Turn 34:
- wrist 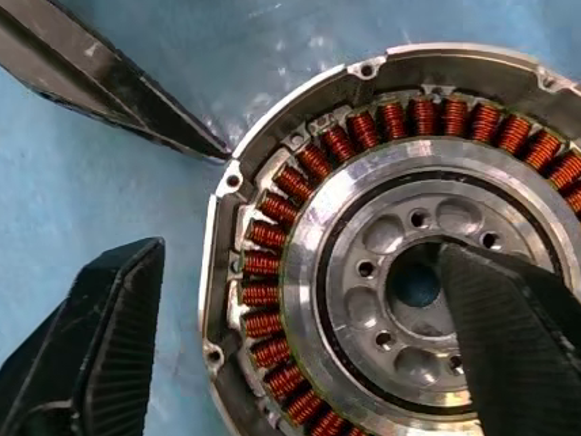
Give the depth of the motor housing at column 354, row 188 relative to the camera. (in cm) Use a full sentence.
The camera's distance to the motor housing at column 354, row 188 comes out to 11.5 cm.
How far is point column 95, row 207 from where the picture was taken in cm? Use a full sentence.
Measured from the camera, point column 95, row 207 is 13.8 cm away.
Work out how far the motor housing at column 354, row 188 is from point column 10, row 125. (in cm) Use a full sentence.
The distance of the motor housing at column 354, row 188 from point column 10, row 125 is about 9.7 cm.
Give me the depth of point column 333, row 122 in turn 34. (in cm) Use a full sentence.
Point column 333, row 122 in turn 34 sits 12.1 cm from the camera.
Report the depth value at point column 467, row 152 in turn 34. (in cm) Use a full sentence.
The camera is separated from point column 467, row 152 in turn 34 by 11.6 cm.
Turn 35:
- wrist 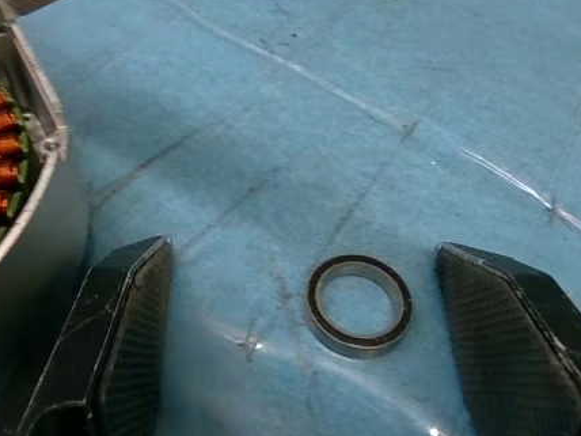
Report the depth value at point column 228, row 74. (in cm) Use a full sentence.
Relative to the camera, point column 228, row 74 sits at a depth of 14.4 cm.
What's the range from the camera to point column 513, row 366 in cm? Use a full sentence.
The camera depth at point column 513, row 366 is 7.9 cm.
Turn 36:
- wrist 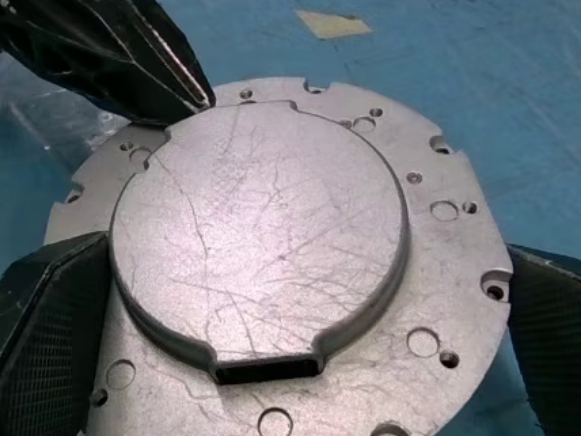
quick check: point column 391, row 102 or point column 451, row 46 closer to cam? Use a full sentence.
Checking point column 391, row 102 against point column 451, row 46, the one with less depth is point column 391, row 102.
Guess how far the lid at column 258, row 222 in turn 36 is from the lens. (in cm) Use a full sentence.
The range from the camera to the lid at column 258, row 222 in turn 36 is 9.3 cm.
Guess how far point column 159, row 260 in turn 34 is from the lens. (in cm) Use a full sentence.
Point column 159, row 260 in turn 34 lies at roughly 10.0 cm from the camera.
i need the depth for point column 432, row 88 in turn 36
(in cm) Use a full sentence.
Point column 432, row 88 in turn 36 lies at roughly 18.4 cm from the camera.
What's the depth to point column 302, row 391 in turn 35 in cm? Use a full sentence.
Point column 302, row 391 in turn 35 sits 9.2 cm from the camera.
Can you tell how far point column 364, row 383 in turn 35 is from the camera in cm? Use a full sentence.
The distance between the lens and point column 364, row 383 in turn 35 is 9.4 cm.
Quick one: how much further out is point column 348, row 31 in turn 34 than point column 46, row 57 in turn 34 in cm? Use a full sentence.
The additional distance from the camera to point column 348, row 31 in turn 34, beyond point column 46, row 57 in turn 34, is 3.8 cm.
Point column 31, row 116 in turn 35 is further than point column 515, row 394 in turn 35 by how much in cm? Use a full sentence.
From the camera, point column 31, row 116 in turn 35 is more distant than point column 515, row 394 in turn 35 by 2.2 cm.
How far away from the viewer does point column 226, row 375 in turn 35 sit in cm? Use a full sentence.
The image puts point column 226, row 375 in turn 35 at a depth of 9.3 cm.
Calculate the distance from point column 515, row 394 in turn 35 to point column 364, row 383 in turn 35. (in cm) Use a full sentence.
The 3D distance between point column 515, row 394 in turn 35 and point column 364, row 383 in turn 35 comes to 2.4 cm.
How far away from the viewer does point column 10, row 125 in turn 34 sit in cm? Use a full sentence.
The estimated depth of point column 10, row 125 in turn 34 from the camera is 14.2 cm.
